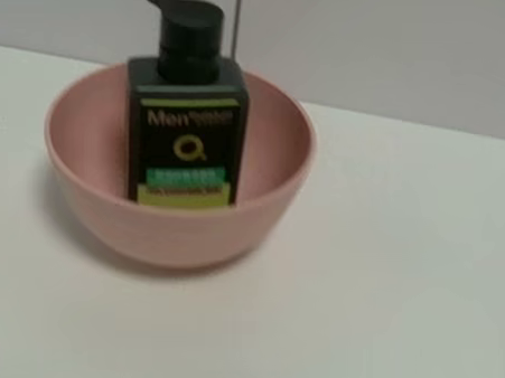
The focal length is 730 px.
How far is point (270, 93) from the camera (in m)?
0.445
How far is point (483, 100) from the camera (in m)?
0.529
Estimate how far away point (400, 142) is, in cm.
53.8
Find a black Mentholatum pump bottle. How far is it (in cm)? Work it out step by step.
Location: (184, 85)
Edges: (129, 98), (248, 98)
Span in pixels = 248 - 129 = 119 px
Actual span ≈ 6.1 cm
Depth = focal length * actual span / span in pixels = 730 * 6.1 / 119 = 37.4 cm
